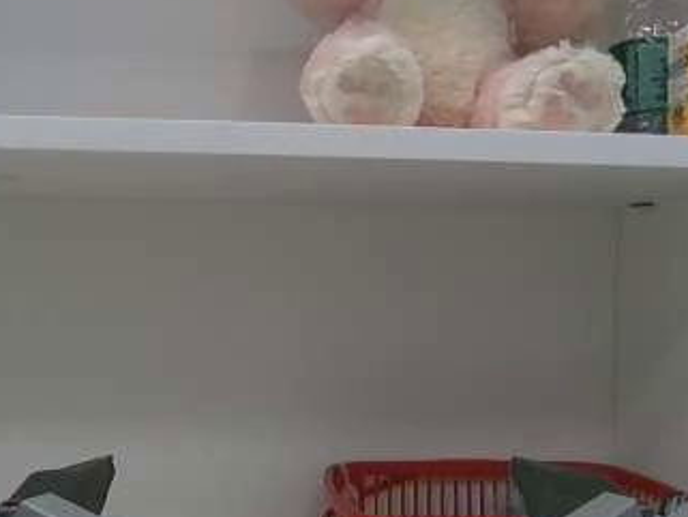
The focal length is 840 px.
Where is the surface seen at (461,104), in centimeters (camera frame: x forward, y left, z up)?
(56.5, -7.6, 10.2)

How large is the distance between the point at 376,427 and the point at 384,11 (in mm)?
331

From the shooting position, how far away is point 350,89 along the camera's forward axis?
48.9 cm

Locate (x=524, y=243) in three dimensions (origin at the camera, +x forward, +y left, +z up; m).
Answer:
(0.725, -0.150, 0.012)

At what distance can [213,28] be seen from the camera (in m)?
0.690

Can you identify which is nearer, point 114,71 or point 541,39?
point 541,39

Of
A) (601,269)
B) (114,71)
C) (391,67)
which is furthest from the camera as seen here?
(601,269)

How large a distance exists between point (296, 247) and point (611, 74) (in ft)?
0.948

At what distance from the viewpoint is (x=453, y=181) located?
1.808 ft

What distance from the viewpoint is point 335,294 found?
699 mm

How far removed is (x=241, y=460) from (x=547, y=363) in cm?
27.1

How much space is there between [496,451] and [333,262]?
0.690 feet

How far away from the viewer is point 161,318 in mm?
677

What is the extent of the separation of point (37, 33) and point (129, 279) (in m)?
0.215

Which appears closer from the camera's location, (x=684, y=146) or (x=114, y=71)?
(x=684, y=146)

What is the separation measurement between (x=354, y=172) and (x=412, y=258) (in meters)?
0.204

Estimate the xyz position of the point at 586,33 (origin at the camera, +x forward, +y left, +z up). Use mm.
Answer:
(615, -170, 160)

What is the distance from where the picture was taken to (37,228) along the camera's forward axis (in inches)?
26.19

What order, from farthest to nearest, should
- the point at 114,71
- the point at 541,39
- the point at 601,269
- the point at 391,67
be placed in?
the point at 601,269 > the point at 114,71 > the point at 541,39 > the point at 391,67

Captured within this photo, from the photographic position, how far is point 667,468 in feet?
2.123

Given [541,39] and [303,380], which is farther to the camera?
[303,380]

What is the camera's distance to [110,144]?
44.0 cm

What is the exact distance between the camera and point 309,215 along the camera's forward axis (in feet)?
2.293
